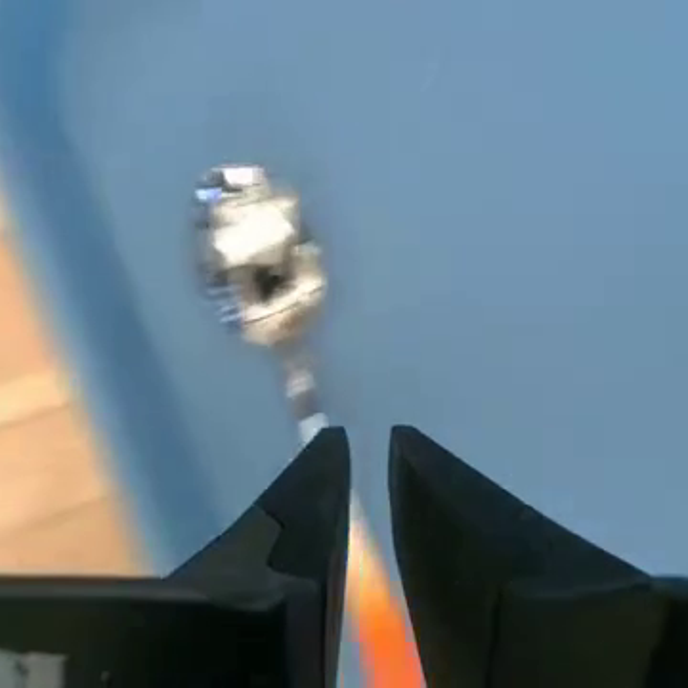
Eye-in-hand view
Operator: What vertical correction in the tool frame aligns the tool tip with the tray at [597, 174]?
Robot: up 4.1 centimeters
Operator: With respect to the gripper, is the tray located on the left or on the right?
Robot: right
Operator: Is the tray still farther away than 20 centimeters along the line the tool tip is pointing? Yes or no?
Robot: no
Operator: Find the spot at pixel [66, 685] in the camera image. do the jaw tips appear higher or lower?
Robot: higher
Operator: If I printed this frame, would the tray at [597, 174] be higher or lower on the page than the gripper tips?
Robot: higher
